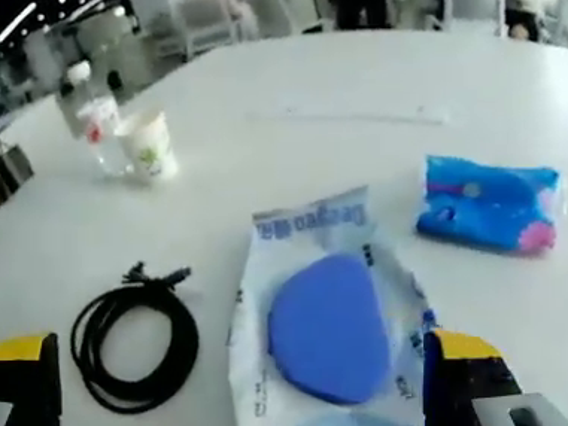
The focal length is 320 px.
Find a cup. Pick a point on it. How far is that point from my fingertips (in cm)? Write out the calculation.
Where the fingertips would meet: pixel (265, 329), depth ≈ 12.8 cm
Cup: pixel (140, 131), depth ≈ 35.2 cm
Ahead = object depth − fingertip depth = 35.2 − 12.8 = 22.4 cm
Right of the fingertips ≈ -12.5 cm
Down from the fingertips ≈ -13.5 cm
Distance = √(ahead² + right² + down²) = √(22.4² + (-12.5)² + (-13.5)²) = 29.0 cm
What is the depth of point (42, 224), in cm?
41.4
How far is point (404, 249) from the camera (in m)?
0.22
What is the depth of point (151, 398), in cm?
17.5
